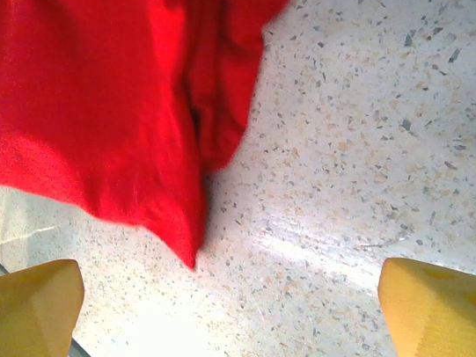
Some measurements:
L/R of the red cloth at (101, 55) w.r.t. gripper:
Left
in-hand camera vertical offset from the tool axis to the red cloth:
Up by 3.5cm
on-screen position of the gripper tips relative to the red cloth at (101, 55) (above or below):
Below
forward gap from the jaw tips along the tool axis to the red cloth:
12.2cm
